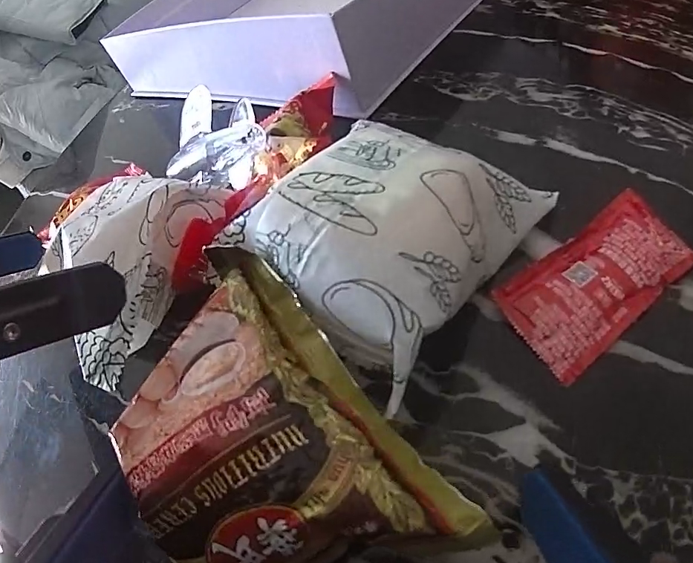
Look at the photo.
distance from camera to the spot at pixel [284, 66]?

Maybe 212mm.

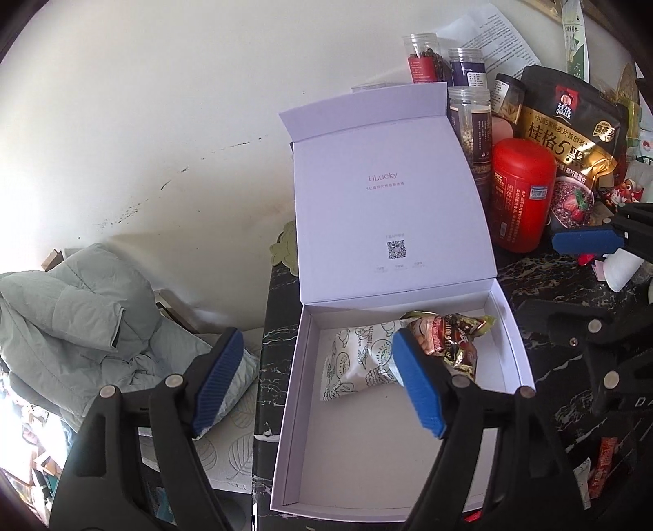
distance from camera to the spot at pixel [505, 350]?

Maybe 196mm.

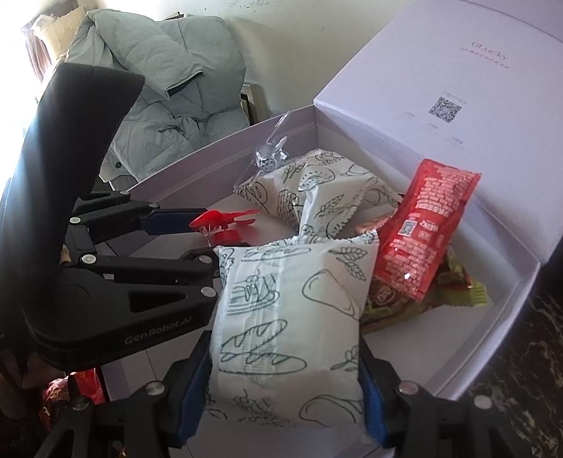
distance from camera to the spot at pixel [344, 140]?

Maybe 219mm.

